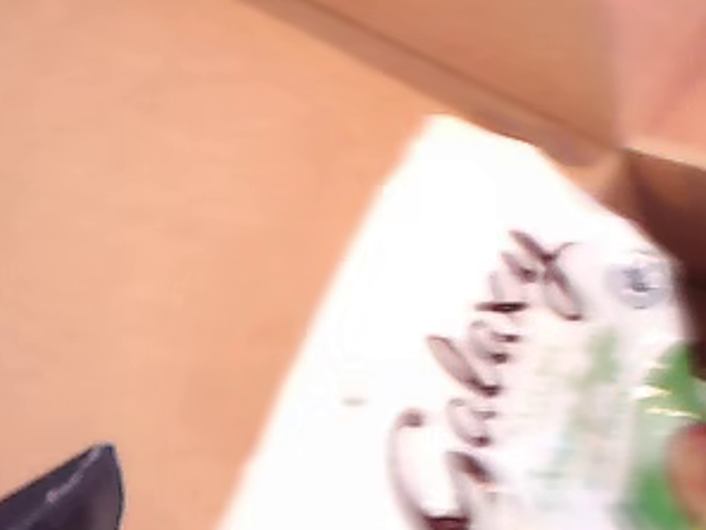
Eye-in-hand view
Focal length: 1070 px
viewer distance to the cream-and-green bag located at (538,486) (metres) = 0.224
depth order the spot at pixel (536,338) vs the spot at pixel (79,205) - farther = spot at pixel (79,205)
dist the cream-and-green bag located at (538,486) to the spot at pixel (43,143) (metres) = 0.156
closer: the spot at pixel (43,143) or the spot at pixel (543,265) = spot at pixel (543,265)
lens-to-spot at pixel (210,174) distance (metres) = 0.277
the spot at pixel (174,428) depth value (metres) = 0.253
